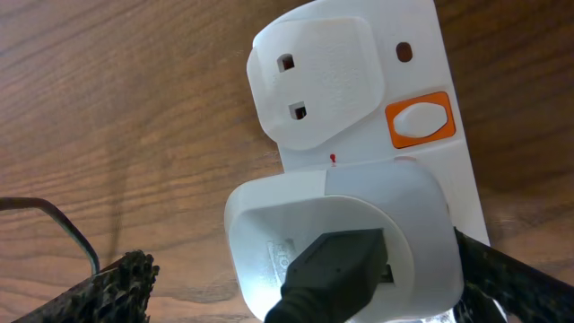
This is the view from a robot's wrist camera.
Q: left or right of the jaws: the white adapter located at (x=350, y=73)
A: That's right.
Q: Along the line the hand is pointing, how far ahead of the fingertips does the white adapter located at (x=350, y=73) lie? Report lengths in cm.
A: 3.2 centimeters from the fingertips.
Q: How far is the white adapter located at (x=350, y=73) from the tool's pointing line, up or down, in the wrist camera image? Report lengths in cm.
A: 5.7 centimeters up in the tool frame.
